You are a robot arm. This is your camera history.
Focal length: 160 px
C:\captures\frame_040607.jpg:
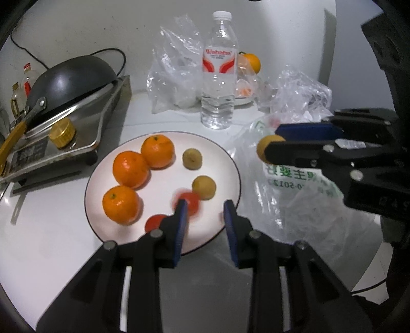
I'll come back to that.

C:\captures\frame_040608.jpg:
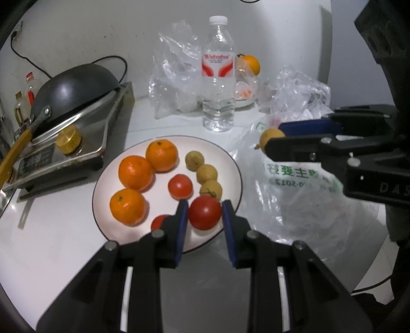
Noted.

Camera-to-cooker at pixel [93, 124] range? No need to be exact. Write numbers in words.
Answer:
one hundred ninety-five millimetres
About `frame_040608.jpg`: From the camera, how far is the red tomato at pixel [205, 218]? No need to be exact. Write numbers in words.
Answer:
one hundred eight millimetres
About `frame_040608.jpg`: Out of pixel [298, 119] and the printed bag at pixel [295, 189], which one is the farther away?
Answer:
pixel [298, 119]
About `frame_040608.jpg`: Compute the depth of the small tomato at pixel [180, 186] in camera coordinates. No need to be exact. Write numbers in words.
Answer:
one hundred sixty-six millimetres
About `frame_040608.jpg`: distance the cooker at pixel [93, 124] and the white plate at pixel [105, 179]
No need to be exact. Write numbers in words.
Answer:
ninety-five millimetres
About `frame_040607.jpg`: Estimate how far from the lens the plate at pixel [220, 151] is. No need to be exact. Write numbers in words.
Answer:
one hundred ninety-eight millimetres
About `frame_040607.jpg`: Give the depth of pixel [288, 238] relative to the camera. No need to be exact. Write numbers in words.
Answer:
one hundred thirty-seven millimetres
